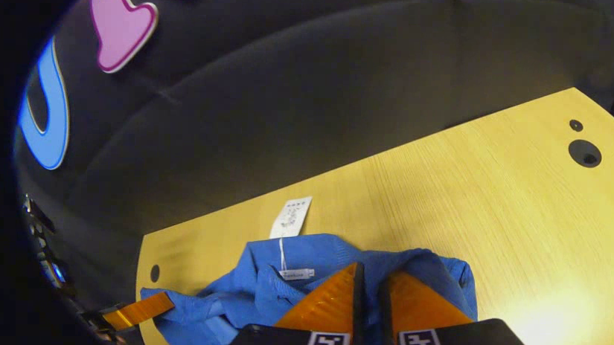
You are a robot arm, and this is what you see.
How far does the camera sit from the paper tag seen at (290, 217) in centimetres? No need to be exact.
35 cm.
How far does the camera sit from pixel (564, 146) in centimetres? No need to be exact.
19 cm.
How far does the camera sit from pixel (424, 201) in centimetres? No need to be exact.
27 cm.
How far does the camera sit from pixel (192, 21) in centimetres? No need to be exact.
17 cm.
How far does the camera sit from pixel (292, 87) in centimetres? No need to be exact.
26 cm.
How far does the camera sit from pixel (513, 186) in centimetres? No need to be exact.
21 cm.
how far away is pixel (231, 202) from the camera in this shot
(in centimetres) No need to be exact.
47 cm.
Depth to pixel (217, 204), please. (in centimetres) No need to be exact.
47 cm.
